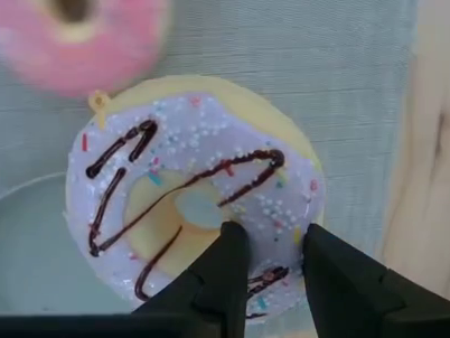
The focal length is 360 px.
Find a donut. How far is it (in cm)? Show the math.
Position in the image: (195, 159)
Edges: (68, 175), (321, 212)
Apparent span = √((321 - 68)² + (212 - 175)²) = 256 px
True span ≈ 7.3 cm
Depth = focal length · true span / apparent span = 360 · 7.3 / 256 = 10.3 cm
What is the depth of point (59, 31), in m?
0.16
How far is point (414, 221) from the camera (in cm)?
25.5
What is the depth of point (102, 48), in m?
0.16
